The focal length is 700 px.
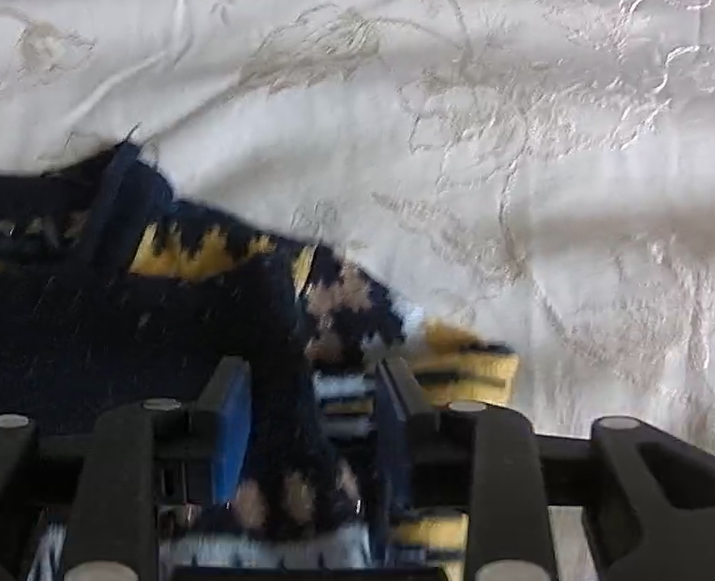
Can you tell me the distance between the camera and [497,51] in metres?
0.254

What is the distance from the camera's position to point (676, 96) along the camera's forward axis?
23.9 cm

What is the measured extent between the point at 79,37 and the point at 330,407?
208mm

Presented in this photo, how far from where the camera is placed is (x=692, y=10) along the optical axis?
0.861 ft

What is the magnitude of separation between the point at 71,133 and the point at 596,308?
20.5cm

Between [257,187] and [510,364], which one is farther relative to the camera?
[257,187]

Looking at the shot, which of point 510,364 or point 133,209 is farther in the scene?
point 133,209

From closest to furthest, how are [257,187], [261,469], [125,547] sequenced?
[125,547] → [261,469] → [257,187]

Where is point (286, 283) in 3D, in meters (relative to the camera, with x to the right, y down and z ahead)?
(-0.021, -0.002, 0.205)

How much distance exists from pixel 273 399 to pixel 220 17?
17.5cm

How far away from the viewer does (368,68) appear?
0.253 m

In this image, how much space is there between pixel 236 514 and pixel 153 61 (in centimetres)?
18.9

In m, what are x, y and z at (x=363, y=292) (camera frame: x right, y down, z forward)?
(0.002, 0.001, 0.209)

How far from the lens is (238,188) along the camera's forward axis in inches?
9.19

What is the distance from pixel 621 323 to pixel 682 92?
0.344ft

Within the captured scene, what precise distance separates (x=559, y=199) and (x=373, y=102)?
75 millimetres

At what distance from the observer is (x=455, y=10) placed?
10.51 inches

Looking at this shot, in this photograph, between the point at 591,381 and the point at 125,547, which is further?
the point at 591,381

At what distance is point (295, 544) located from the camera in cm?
16.2

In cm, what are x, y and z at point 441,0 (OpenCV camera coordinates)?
(3.6, -12.0, 27.1)

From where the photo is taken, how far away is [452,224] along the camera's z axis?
22.0 cm

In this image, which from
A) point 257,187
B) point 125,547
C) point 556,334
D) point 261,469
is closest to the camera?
point 125,547

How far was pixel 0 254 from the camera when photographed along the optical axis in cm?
22.9
